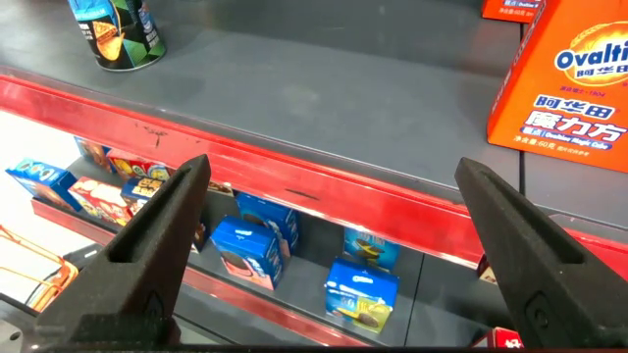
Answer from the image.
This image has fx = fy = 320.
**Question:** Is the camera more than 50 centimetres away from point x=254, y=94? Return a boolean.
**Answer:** False

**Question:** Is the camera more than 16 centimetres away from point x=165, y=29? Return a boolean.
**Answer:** True

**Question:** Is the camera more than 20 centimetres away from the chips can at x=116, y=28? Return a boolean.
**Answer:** True

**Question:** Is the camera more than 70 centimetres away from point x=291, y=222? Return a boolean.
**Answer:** False

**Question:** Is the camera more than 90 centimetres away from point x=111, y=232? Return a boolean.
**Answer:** False

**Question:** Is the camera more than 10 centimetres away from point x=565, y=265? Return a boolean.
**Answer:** False

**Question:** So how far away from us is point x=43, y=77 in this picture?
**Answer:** Point x=43, y=77 sits about 30.3 centimetres away.

